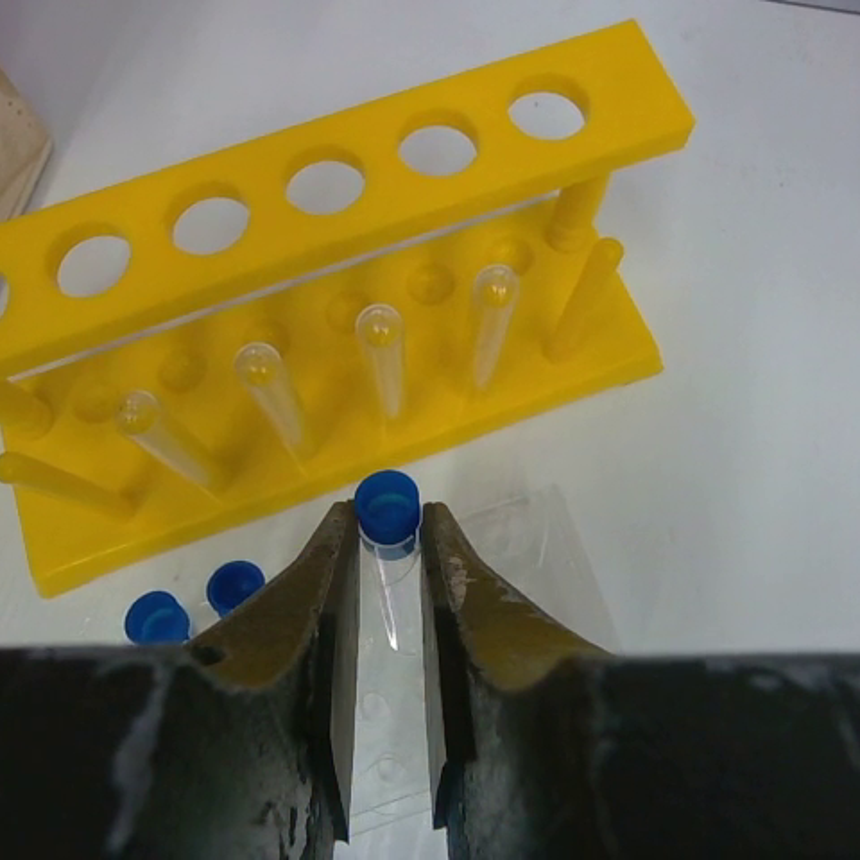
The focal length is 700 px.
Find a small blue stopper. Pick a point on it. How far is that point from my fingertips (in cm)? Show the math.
Where the fingertips would meet: at (390, 518), depth ≈ 14.9 cm
Small blue stopper: at (237, 581), depth ≈ 16.2 cm
Forward = object depth - fingertip depth = 16.2 - 14.9 = 1.3 cm
Right of the fingertips ≈ -3.6 cm
Down from the fingertips ≈ 1.6 cm
Total distance = √(forward² + right² + down²) = √(1.3² + (-3.6)² + 1.6²) = 4.1 cm
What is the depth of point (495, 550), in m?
0.243
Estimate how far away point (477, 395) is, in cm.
24.0
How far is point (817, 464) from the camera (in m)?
0.249
